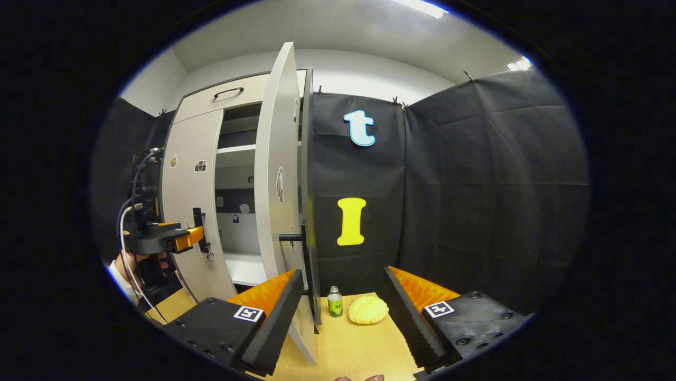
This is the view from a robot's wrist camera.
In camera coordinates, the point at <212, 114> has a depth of 34.4 centimeters.
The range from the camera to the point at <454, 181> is 66.1 centimeters.
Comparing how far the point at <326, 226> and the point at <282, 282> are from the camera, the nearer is the point at <282, 282>.
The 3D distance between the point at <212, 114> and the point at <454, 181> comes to 99.7 centimeters.
